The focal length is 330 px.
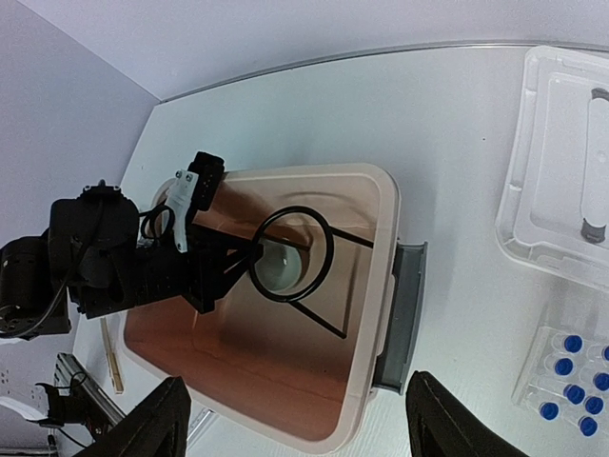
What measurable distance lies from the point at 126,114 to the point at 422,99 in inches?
29.22

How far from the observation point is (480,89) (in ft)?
1.151

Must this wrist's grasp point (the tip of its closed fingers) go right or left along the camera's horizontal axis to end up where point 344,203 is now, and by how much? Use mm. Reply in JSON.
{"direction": "right", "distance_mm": 43}

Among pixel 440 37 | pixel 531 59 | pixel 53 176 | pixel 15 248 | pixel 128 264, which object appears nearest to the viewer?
pixel 15 248

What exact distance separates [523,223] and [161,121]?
2.610 feet

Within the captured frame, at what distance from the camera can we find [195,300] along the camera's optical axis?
29.7 centimetres

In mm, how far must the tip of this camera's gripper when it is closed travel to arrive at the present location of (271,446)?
332

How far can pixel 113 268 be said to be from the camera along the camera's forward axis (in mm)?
223

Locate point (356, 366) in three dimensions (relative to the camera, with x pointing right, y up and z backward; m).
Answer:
(0.037, -0.087, -0.194)

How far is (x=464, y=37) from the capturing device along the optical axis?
1.280ft

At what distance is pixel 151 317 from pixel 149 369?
80 millimetres

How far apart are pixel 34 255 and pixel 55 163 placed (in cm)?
60.5

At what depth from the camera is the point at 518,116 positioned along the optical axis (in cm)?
31.5

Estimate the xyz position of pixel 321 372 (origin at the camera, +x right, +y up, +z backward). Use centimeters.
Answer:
(2.7, -16.3, -34.6)

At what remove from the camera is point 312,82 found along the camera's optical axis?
1.666ft

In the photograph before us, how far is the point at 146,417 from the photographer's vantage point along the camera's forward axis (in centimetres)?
6.7

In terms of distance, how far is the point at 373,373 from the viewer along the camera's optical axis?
0.194m

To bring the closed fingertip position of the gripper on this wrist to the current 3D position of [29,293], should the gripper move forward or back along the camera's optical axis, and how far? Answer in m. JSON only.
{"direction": "forward", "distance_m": 0.085}

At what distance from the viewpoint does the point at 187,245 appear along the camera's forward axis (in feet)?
0.958

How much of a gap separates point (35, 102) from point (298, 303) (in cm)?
73.6

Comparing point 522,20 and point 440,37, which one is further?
point 440,37

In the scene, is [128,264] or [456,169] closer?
[128,264]

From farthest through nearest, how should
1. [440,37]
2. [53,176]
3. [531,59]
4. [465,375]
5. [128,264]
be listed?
[53,176] → [440,37] → [531,59] → [465,375] → [128,264]

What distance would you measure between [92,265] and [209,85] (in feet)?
2.049

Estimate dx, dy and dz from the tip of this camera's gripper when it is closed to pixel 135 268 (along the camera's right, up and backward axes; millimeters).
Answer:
(-134, 20, -156)

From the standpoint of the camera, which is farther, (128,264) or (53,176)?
(53,176)

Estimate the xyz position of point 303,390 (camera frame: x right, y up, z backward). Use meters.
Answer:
(0.006, -0.176, -0.326)
